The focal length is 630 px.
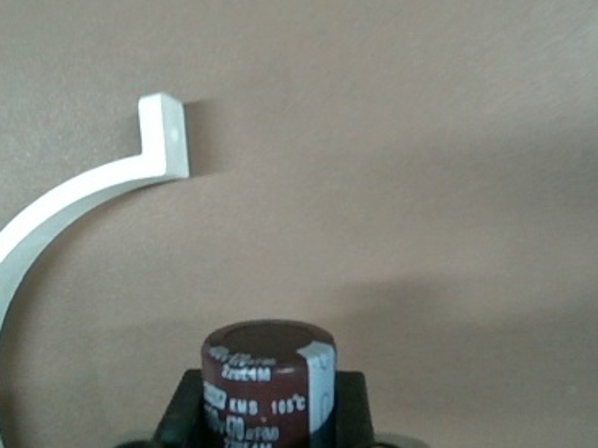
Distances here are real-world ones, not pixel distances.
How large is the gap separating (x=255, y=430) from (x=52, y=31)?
156 millimetres

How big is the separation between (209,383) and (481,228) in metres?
0.114

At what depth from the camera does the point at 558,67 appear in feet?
0.672

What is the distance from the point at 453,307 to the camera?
8.46 inches

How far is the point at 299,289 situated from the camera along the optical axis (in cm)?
21.8

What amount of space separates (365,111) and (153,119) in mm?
69

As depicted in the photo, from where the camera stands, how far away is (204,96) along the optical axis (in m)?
0.213

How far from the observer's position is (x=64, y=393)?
22.6cm

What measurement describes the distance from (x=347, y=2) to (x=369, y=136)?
45 mm

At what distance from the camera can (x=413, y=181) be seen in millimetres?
212

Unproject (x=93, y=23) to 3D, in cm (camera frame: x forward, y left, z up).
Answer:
(21.3, 7.0, 6.9)

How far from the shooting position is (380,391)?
21.9cm

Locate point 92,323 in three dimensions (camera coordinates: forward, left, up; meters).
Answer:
(0.223, 0.072, -0.034)

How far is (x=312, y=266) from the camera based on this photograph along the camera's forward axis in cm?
21.7

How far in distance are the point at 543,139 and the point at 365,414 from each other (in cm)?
11.8

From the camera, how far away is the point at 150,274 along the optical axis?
220 millimetres

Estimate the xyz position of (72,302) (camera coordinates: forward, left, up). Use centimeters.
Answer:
(22.3, 7.9, -2.7)

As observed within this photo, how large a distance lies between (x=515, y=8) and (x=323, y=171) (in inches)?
3.29
